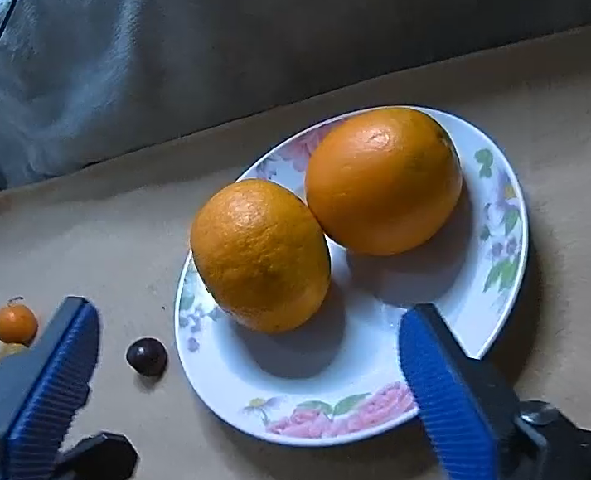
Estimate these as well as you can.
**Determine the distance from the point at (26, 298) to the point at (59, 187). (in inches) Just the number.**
4.8

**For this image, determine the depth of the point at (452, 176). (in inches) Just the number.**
8.2

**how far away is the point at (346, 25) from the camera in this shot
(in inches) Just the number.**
10.9

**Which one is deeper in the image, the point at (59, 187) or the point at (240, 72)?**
point at (59, 187)

